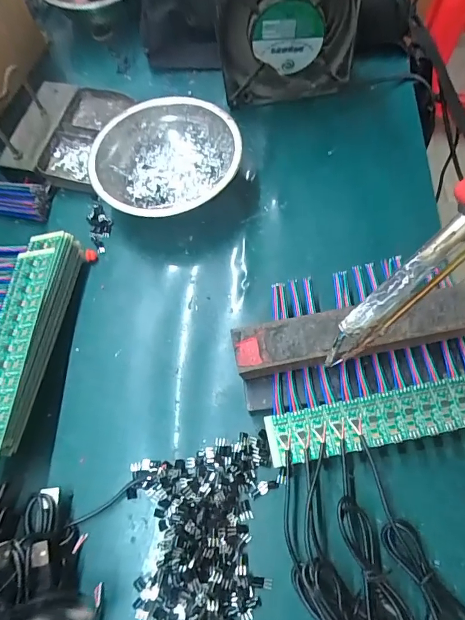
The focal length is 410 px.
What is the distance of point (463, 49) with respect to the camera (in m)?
1.312

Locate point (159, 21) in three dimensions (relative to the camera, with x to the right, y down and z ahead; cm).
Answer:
(-7.1, -28.3, 42.3)

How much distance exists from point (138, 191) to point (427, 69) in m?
0.322

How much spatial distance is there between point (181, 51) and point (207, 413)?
37.2cm

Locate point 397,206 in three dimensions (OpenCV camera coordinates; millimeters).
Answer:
(143, -89, 355)

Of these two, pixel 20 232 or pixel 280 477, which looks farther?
pixel 20 232

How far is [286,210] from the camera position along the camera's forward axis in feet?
1.189

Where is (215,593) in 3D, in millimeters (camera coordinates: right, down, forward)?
(-10, 170, 240)

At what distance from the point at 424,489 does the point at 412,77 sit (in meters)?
0.378

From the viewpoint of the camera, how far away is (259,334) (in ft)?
0.912

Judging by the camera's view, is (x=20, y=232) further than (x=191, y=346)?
Yes

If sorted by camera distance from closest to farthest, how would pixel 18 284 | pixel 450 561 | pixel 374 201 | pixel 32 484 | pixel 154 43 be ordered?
pixel 450 561 < pixel 32 484 < pixel 18 284 < pixel 374 201 < pixel 154 43

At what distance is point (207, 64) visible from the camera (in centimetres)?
44.3

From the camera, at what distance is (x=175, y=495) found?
270mm

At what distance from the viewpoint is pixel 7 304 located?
1.026ft

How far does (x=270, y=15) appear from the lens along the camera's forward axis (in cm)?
34.0

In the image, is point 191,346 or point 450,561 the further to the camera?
point 191,346

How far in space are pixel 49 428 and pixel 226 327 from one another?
5.85 inches

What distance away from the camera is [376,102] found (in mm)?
401

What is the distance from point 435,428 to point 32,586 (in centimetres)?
25.7

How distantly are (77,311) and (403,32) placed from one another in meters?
0.424

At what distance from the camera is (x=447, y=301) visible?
0.891 ft

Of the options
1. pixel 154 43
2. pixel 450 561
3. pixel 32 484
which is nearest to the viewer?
pixel 450 561
